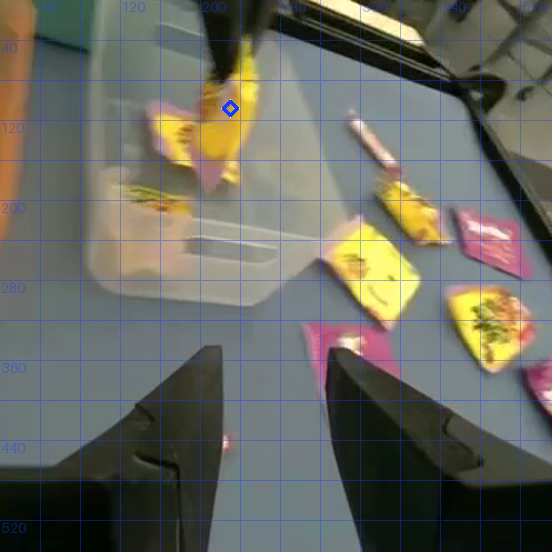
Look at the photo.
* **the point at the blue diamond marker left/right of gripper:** Left
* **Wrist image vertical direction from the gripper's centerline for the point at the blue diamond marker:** Up
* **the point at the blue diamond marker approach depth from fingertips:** 187 millimetres
